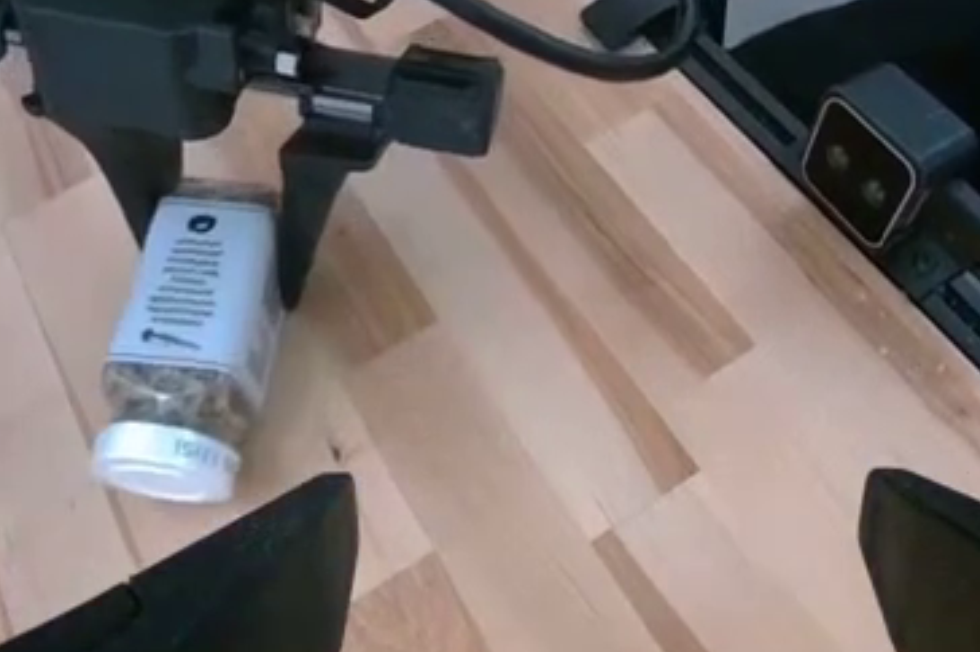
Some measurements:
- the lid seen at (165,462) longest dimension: 4.3 centimetres
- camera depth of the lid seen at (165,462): 26.9 centimetres
